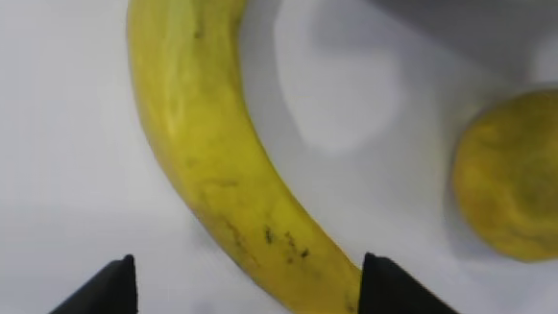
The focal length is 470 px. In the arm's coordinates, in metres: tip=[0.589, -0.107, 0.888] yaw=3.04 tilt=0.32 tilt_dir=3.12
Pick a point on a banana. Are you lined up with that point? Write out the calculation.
Banana: pixel (223, 169)
Spot straight below the gripper: (207, 221)
Error right in the picture ≈ 0.006 m
Error up in the picture ≈ 0.017 m
Picture right, in the arm's axes = (cos(yaw), sin(yaw)) = (cos(3.04), sin(3.04)) = (-0.995, 0.101)
Picture up, in the arm's axes = (-sin(yaw), cos(yaw)) = (-0.101, -0.995)
Move = error right * picture right + error up * picture up = 0.006 * (-0.995, 0.101) + 0.017 * (-0.101, -0.995) = (-0.008, -0.016) m
Goal = tip + move = (0.589, -0.107) + (-0.008, -0.016) = (0.581, -0.123) m
Distance to move = sqrt((-0.008)^2 + (-0.016)^2) = 0.018 m
Lined up (within 0.02 m)? 0.018 < 0.02, so yes
